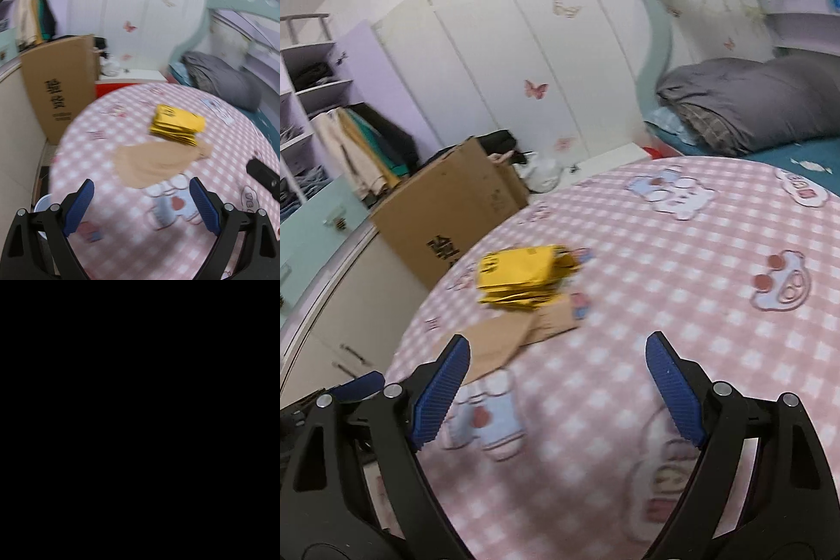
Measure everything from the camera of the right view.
The yellow crumpled packet seen at (524, 276) is it farther from camera than the grey duvet seen at (750, 107)?
no
The tall cardboard box seen at (453, 206) is it farther from camera than the pink checked cloth seen at (707, 267)?
yes
The spot at (449, 387) is it farther from camera than the spot at (492, 206)?
no
